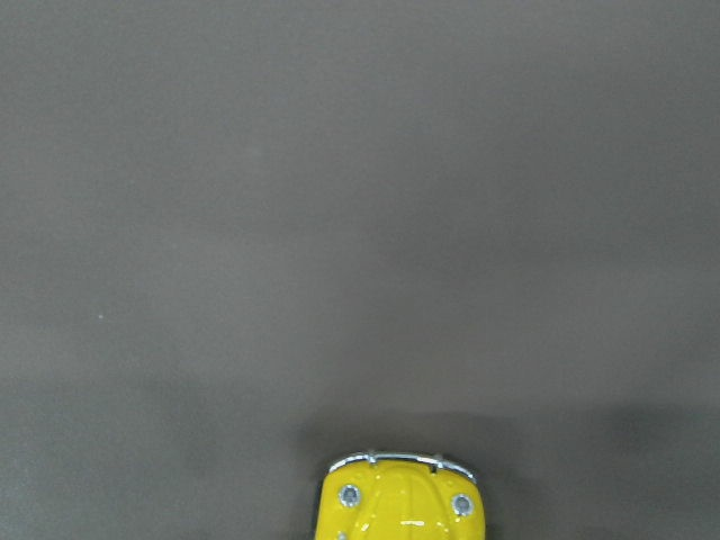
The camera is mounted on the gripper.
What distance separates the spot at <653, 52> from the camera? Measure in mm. 141 mm.
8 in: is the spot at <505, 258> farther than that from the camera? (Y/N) N.
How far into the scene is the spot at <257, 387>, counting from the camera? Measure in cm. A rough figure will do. 15 cm.
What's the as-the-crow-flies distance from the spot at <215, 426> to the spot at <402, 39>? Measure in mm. 120 mm.
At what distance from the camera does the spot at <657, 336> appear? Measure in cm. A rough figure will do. 16 cm.
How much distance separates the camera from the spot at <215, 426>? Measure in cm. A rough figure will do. 15 cm.
